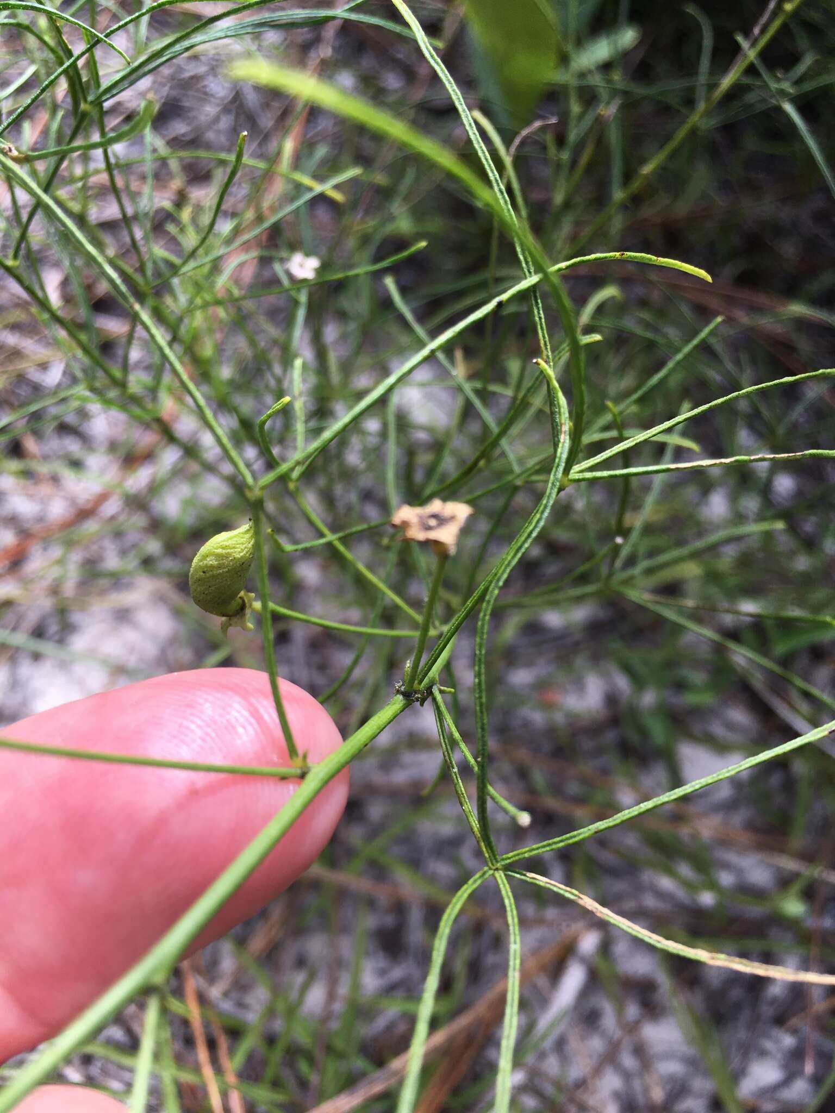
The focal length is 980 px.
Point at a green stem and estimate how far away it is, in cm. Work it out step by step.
Location: (267, 623)
Edges: (254, 496), (292, 761)
Span in the image = √((292 − 254)² + (761 − 496)²) = 268 px
Physical span ≈ 1.5 cm
Distance from the camera = focal length × physical span ÷ span in the image = 980 × 1.5 ÷ 268 = 5.5 cm
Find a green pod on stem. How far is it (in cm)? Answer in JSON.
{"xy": [224, 575], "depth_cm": 6.2}
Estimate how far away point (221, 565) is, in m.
0.062
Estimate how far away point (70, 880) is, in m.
0.085
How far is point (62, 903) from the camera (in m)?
0.086
